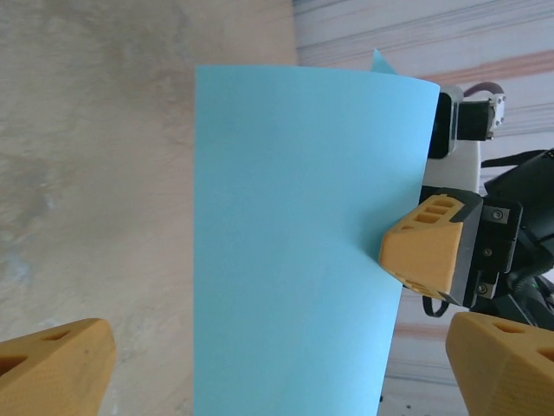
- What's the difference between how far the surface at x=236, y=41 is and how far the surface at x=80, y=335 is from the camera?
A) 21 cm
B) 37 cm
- B
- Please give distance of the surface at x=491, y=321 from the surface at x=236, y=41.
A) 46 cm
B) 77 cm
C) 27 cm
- A
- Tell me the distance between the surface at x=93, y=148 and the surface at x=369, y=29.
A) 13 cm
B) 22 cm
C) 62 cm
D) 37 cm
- C
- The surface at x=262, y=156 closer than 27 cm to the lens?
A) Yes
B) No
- A
